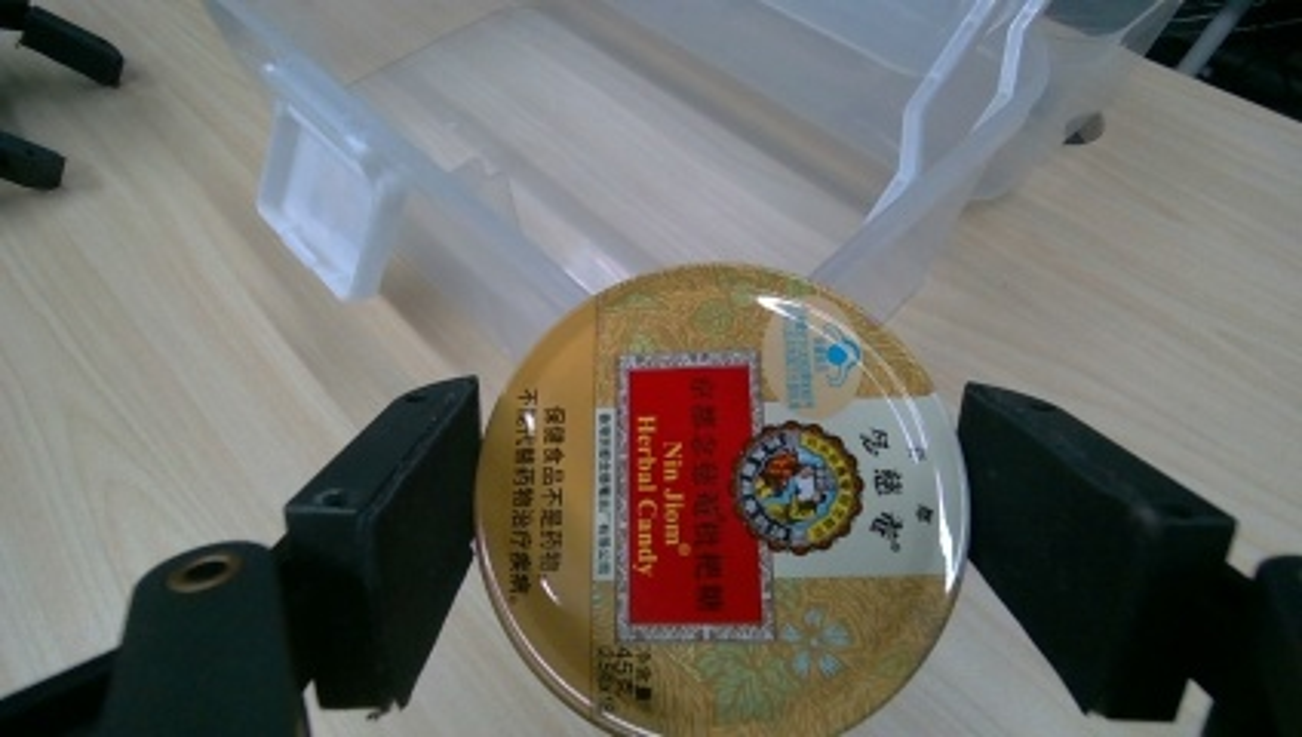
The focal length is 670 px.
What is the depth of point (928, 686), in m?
0.211
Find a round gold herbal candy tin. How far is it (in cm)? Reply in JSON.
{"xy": [720, 486], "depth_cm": 8.6}
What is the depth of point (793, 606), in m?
0.081
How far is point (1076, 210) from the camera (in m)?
0.321
